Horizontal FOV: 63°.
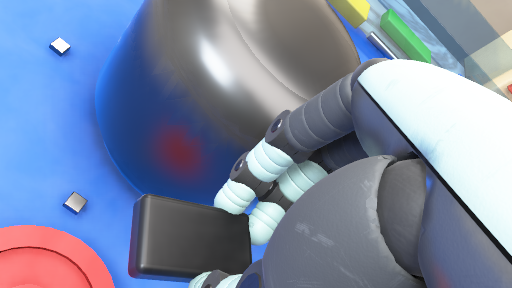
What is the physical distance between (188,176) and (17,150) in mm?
122

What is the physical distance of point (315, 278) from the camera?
8.2cm

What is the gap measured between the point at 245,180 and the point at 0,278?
16.6cm

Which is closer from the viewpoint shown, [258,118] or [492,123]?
[492,123]

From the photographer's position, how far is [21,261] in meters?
0.246

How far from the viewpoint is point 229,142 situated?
24.8 cm

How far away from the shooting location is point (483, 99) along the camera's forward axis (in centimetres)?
8.0

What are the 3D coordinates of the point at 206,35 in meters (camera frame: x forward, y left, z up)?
(0.239, 0.028, 0.062)

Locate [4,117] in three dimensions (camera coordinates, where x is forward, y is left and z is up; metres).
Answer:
(0.295, 0.178, 0.019)

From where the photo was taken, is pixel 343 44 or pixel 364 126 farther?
pixel 343 44

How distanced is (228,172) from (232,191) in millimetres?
97

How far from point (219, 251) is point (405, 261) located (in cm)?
10.0

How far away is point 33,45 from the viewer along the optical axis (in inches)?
13.14

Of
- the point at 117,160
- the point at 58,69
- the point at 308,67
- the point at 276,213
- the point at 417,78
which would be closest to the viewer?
the point at 417,78

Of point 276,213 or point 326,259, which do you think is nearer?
point 326,259

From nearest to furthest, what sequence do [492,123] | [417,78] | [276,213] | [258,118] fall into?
1. [492,123]
2. [417,78]
3. [276,213]
4. [258,118]

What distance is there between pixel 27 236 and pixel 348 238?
0.771 feet

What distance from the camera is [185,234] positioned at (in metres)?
0.157

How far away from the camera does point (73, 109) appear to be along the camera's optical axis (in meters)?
0.330

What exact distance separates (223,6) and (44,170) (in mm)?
171

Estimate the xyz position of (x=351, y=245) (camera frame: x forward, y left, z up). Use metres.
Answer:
(0.076, -0.017, -0.019)

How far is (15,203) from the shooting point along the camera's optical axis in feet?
0.900

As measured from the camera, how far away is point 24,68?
1.051 ft
